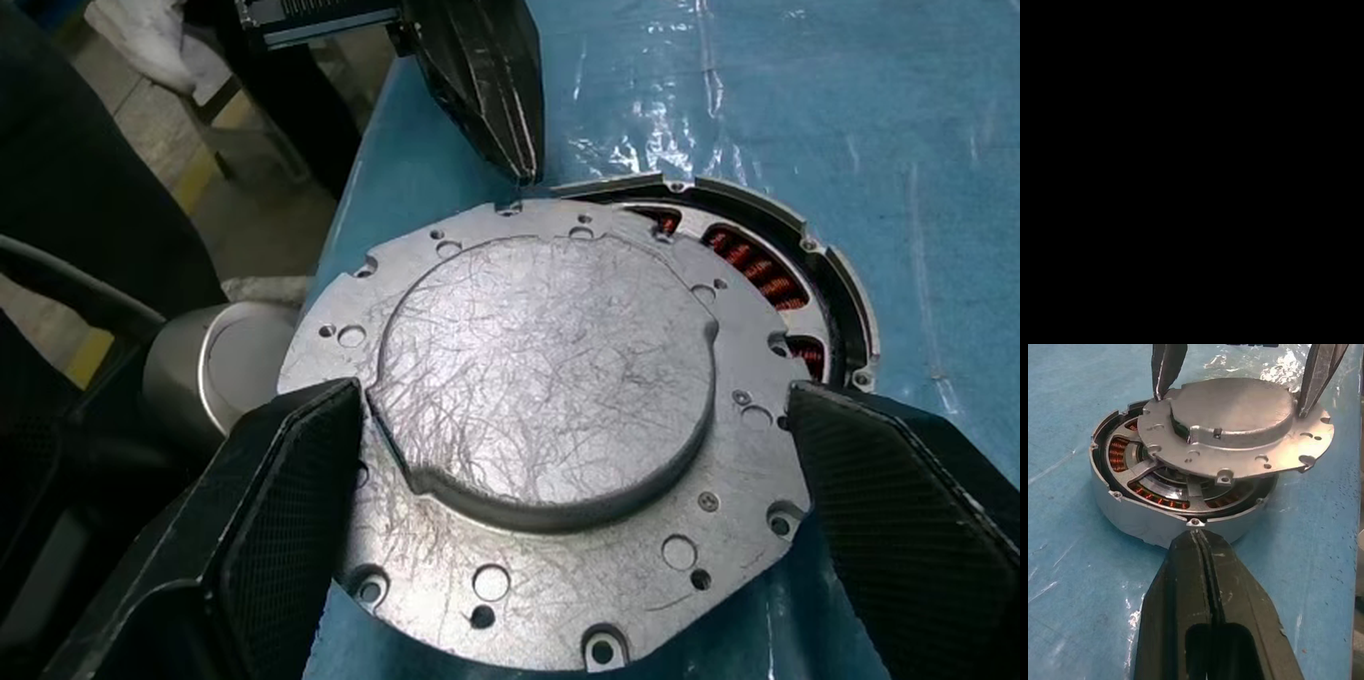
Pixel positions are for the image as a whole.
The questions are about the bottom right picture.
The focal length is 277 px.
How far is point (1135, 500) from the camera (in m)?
0.118
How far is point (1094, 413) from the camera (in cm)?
20.7
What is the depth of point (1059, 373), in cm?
24.1
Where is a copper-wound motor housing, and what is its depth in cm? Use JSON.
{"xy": [1123, 494], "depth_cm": 12.0}
